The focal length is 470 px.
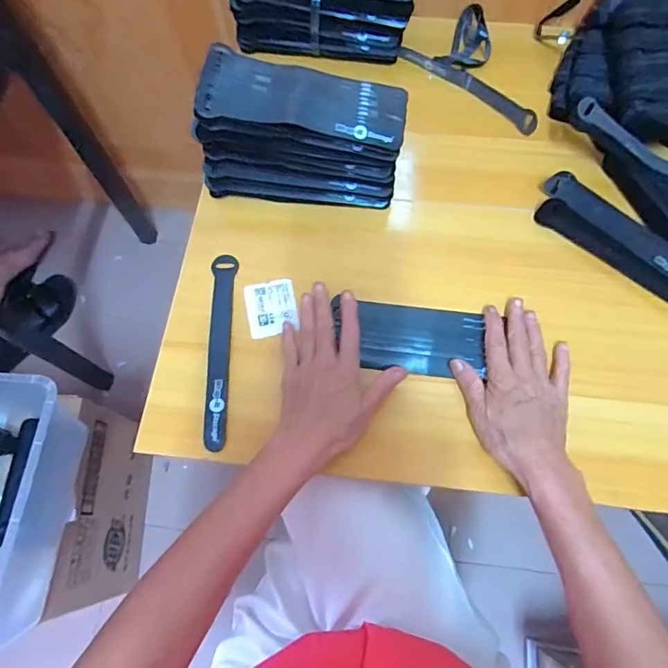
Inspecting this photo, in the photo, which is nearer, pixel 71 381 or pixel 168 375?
pixel 168 375

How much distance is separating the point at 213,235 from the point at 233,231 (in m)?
0.022

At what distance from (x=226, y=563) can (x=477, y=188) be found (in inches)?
18.69

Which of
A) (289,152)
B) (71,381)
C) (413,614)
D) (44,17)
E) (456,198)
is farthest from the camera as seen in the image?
(71,381)

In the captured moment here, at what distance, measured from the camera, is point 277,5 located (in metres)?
0.532

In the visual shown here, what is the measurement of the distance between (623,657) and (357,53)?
0.637 meters

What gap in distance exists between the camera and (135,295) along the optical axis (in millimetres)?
1086

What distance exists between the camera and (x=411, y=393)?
17.24 inches

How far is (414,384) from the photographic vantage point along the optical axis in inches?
17.34

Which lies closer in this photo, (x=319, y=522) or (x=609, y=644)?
(x=609, y=644)

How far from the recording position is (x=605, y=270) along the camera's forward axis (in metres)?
0.482

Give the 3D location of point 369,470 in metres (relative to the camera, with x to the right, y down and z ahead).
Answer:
(0.032, 0.123, 0.419)

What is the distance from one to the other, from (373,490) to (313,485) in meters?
0.056

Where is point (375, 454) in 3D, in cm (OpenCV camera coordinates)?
(3.8, 10.9, 42.4)

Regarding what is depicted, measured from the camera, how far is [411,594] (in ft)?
1.346

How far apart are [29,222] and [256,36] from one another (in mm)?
753

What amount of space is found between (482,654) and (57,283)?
1.048 metres

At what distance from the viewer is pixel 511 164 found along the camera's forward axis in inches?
21.27

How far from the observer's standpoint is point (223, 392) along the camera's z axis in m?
0.435

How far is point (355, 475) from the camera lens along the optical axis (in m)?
0.417

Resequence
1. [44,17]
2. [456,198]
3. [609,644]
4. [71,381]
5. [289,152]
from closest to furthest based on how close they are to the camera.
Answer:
[609,644], [289,152], [456,198], [44,17], [71,381]

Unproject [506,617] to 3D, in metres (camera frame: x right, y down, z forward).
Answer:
(0.301, 0.495, 0.814)

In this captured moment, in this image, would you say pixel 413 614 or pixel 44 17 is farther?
pixel 44 17
